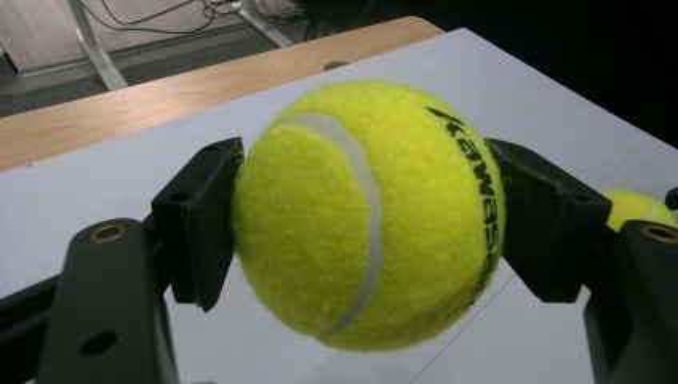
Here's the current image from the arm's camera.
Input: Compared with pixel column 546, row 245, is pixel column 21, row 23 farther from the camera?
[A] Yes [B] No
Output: A
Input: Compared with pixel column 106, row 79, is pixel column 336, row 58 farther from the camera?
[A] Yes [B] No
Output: B
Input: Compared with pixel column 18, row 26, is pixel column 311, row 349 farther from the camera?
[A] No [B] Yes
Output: A
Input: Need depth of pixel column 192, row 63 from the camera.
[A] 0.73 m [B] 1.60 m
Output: B
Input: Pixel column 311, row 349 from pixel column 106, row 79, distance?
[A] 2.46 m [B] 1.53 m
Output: B
